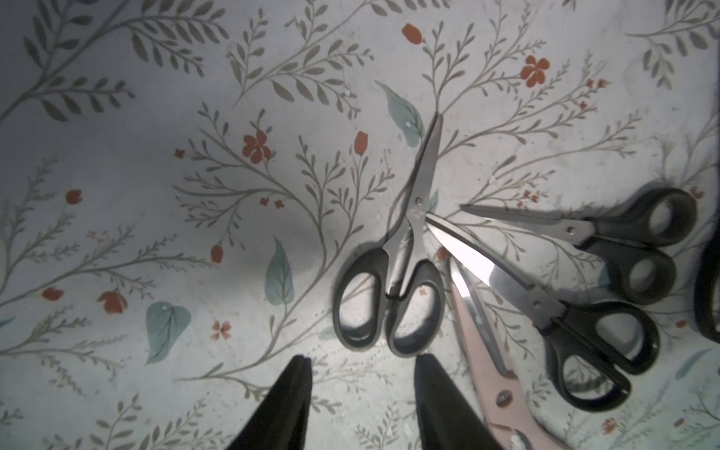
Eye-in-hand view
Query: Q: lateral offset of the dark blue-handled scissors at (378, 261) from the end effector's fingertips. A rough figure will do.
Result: Right 1 centimeter.
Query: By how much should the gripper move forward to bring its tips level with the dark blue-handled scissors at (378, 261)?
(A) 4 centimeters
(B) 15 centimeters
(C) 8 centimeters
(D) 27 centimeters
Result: A
